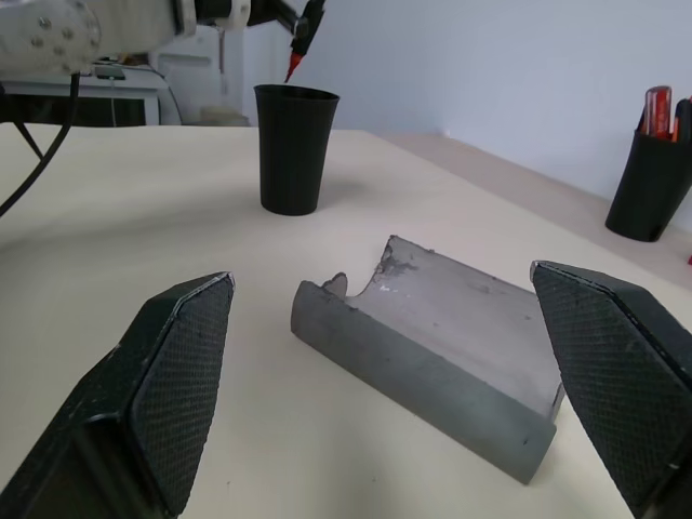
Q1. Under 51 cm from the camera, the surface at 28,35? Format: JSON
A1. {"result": true}

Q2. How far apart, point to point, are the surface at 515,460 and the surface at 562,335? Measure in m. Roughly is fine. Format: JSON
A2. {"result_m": 0.14}

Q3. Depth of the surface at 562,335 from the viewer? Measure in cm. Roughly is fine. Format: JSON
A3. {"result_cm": 9}

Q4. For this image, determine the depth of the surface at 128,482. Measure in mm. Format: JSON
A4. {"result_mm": 58}

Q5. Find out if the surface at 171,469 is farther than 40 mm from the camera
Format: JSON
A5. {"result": true}

